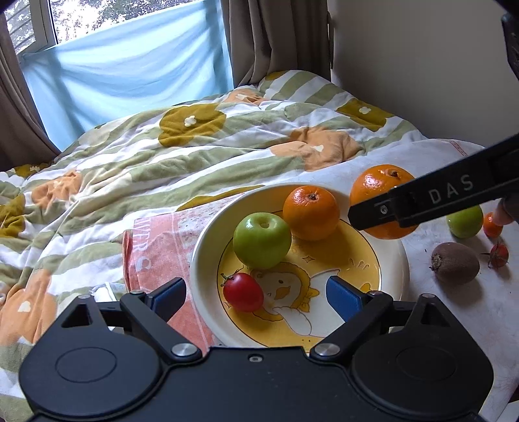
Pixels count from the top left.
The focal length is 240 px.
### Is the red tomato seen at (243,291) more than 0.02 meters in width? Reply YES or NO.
YES

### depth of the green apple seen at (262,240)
0.203 meters

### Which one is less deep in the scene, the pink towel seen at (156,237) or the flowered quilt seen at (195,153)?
the pink towel

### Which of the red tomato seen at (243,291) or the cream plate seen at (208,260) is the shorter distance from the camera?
the red tomato

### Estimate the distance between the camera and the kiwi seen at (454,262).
0.183 meters

